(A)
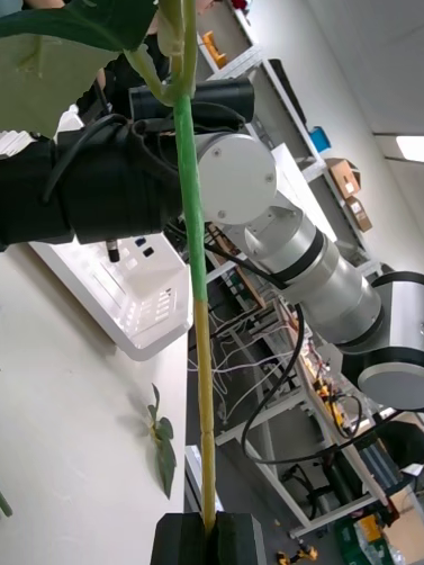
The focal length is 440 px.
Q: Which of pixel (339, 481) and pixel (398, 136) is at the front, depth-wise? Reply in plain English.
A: In this photo, of pixel (339, 481) and pixel (398, 136), the one closer to the camera is pixel (339, 481).
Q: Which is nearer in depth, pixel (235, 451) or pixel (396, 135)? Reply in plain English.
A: The nearer to the camera, of pixel (235, 451) and pixel (396, 135), is pixel (235, 451).
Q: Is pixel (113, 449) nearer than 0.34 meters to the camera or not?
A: No
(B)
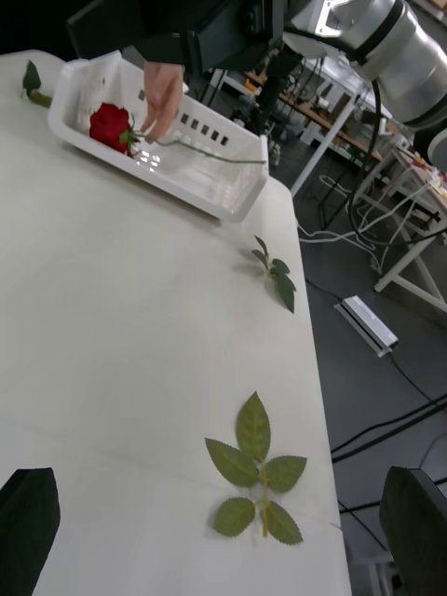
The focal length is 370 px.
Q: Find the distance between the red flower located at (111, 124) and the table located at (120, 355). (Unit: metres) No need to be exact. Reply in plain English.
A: In the real scene, the red flower located at (111, 124) and the table located at (120, 355) are separated by 0.4 meters, point to point.
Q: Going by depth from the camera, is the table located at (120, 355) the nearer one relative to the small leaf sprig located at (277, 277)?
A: Yes
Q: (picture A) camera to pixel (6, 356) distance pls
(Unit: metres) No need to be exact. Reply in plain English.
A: The depth at pixel (6, 356) is 0.4 meters.
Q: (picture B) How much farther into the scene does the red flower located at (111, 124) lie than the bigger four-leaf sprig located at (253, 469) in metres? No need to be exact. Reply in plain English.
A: Behind the bigger four-leaf sprig located at (253, 469), at a greater camera distance, sits the red flower located at (111, 124), by 0.2 meters.
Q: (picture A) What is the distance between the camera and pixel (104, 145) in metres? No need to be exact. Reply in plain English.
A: The distance from the camera to pixel (104, 145) is 0.3 meters.
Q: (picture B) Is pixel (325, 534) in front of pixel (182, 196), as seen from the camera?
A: Yes
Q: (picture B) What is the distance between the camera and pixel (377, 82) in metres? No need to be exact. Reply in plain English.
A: Seen from the camera, pixel (377, 82) lies at a depth of 0.4 meters.
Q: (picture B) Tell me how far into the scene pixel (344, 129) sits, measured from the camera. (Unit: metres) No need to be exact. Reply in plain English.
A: Pixel (344, 129) is at a depth of 2.8 meters.
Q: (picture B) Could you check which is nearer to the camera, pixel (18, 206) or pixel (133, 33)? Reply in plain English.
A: In the comparison between pixel (18, 206) and pixel (133, 33), the closer to the camera is pixel (133, 33).
